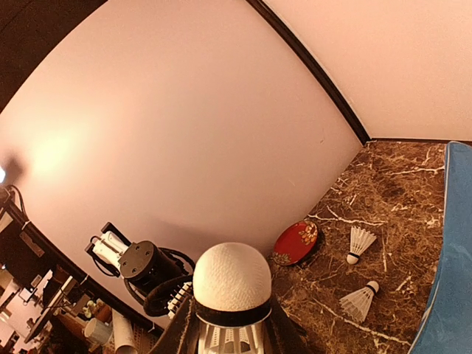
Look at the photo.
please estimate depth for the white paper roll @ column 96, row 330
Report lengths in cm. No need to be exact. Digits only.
67
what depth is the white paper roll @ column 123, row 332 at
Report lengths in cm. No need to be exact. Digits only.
63
